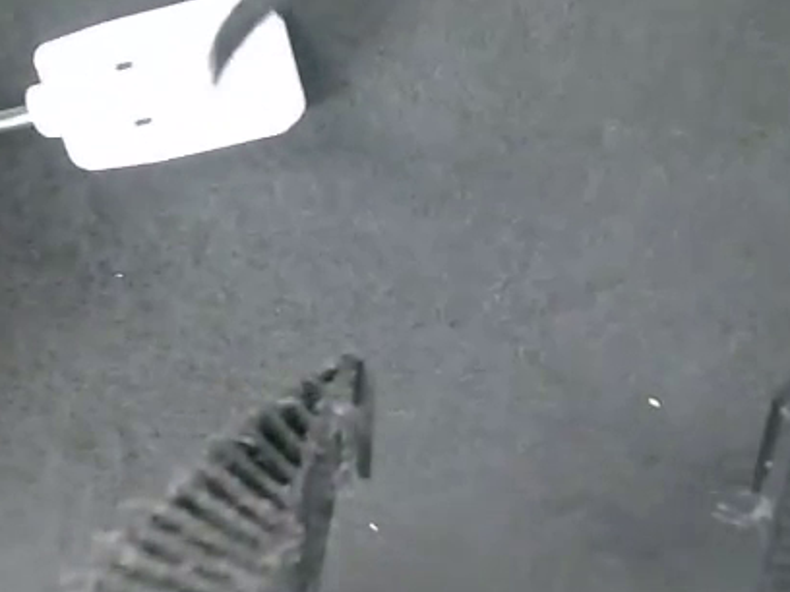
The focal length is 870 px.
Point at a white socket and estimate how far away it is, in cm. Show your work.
Location: (167, 84)
Opposite edges: (32, 117), (293, 52)
Apparent size = √((293 − 32)² + (117 − 52)²) = 269 px
Real size ≈ 5.9 cm
Distance from the camera = focal length × real size ÷ apparent size = 870 × 5.9 ÷ 269 = 19.1 cm
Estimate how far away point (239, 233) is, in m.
0.21
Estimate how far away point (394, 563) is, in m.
0.26
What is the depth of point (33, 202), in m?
0.21
